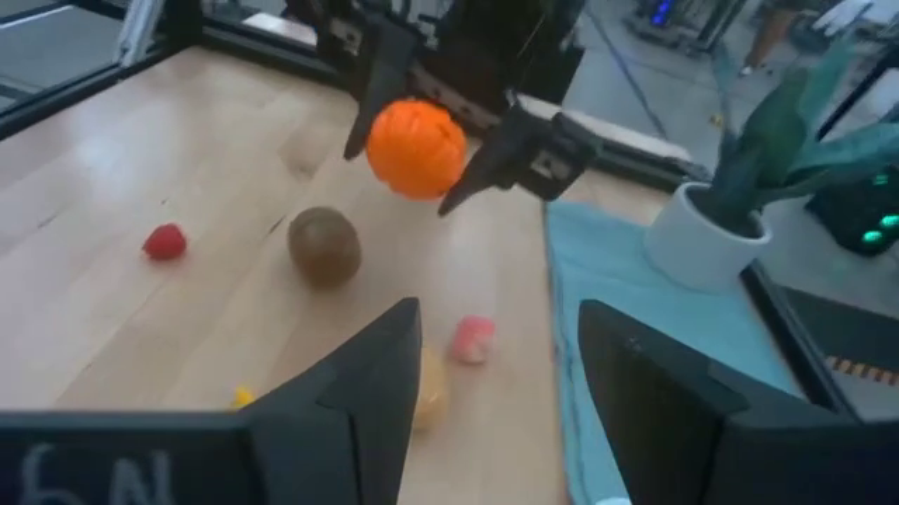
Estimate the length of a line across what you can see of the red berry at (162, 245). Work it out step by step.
Actual size ≈ 2.7 cm
Opposite edges: (147, 255), (181, 233)
Size in the image = √((181 − 147)² + (255 − 233)²) = 40 px
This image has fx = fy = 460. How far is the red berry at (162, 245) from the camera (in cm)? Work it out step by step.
Distance from the camera = focal length × actual size ÷ size in the image = 460 × 2.7 ÷ 40 = 31.1 cm
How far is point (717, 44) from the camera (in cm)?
458.7
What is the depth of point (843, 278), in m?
2.394
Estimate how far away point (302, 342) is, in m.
0.306
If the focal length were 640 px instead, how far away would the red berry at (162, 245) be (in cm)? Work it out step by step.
Distance from the camera = focal length × actual size ÷ size in the image = 640 × 2.7 ÷ 40 = 43.2 cm
